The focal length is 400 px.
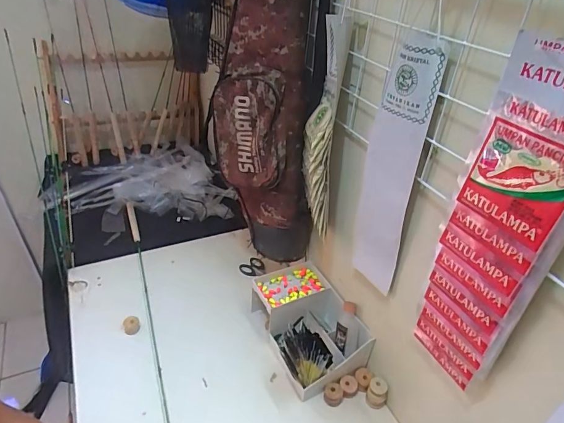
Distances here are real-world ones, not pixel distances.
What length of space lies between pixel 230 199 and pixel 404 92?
74.4 cm

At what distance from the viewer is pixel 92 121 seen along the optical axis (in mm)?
1258

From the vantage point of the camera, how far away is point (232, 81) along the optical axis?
703 millimetres

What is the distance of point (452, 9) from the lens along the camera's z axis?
448 mm

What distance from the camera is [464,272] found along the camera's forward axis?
0.463 m

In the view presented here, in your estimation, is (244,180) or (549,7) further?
(244,180)

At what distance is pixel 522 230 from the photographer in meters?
0.384

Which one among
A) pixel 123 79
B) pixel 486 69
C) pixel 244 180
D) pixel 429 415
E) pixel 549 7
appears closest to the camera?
pixel 549 7

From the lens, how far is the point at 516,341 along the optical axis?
1.501ft

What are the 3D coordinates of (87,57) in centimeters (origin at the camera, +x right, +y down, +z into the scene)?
(-58.4, -46.3, 117.7)

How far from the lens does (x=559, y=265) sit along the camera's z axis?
0.389 meters

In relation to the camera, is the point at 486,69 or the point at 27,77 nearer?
the point at 486,69

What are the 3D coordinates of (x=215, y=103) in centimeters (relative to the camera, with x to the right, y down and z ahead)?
(-12.6, -20.3, 74.2)

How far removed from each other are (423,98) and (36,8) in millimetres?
1138

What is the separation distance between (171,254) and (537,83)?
2.762ft

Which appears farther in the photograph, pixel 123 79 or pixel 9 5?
pixel 123 79

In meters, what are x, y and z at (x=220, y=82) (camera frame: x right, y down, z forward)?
(-0.113, -0.238, 0.721)

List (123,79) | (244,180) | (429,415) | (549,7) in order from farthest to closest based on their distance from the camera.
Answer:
(123,79) → (244,180) → (429,415) → (549,7)

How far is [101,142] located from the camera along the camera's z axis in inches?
55.42

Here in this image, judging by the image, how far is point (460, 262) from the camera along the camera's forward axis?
0.465 m

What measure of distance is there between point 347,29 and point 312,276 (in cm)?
48.9

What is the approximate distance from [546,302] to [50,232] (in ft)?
3.353

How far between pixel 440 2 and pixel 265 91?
0.299 meters
